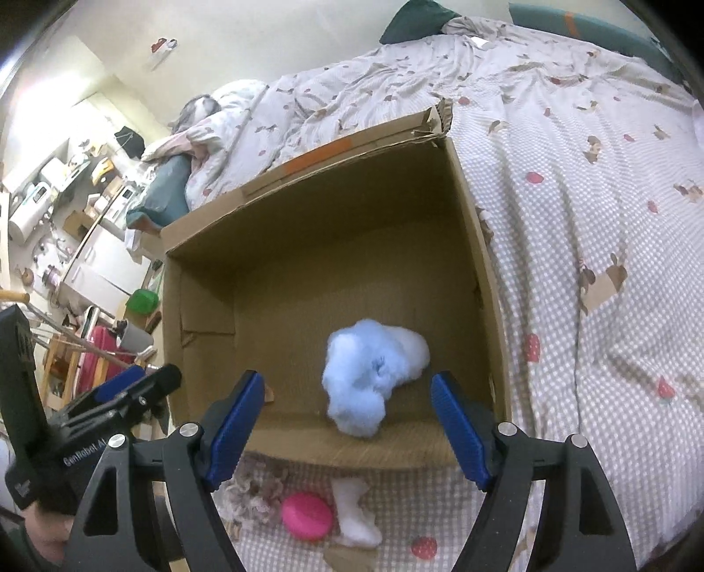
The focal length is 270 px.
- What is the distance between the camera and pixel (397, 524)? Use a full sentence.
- From where the picture was taken, pixel (397, 524) is about 163 mm away.
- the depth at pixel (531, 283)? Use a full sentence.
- The image puts pixel (531, 283) at a depth of 195 mm.
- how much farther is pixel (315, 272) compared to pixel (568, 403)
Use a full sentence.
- Relative to pixel (568, 403), pixel (315, 272) is further back by 131 mm.
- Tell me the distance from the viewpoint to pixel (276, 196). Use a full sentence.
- The camera sees pixel (276, 196) at a depth of 182 mm.
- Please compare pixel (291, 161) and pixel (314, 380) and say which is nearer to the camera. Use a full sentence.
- Between pixel (314, 380) and pixel (291, 161), the nearer to the camera turns out to be pixel (314, 380).
